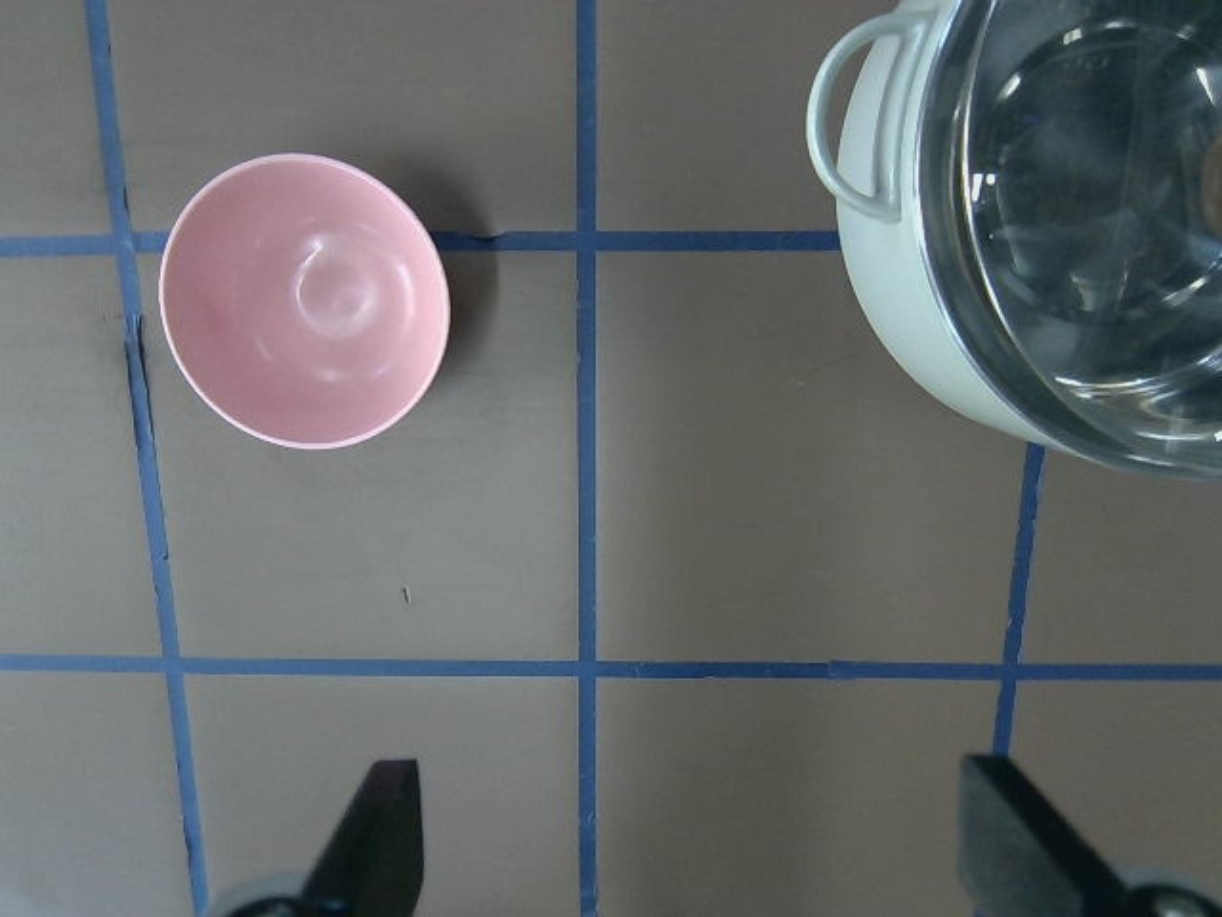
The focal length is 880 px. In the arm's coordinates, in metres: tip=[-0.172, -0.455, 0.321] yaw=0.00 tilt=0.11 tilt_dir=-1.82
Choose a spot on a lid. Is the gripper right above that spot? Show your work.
Lid: at (1079, 182)
Spot straight below the gripper: (655, 440)
Offset right in the picture: about 0.192 m
Offset up in the picture: about 0.127 m
Picture right, in the arm's axes = (cos(yaw), sin(yaw)) = (cos(0.00), sin(0.00)) = (1.000, 0.000)
Picture up, in the arm's axes = (-sin(yaw), cos(yaw)) = (0.000, 1.000)
Move = offset right * picture right + offset up * picture up = 0.192 * (1.000, 0.000) + 0.127 * (0.000, 1.000) = (0.192, 0.127) m
New position = tip + move = (-0.172, -0.455) + (0.192, 0.127) = (0.020, -0.328) m
Distance to move = sqrt(0.192^2 + 0.127^2) = 0.230 m
Lined up (within 0.02 m)? 0.230 >= 0.02, so no
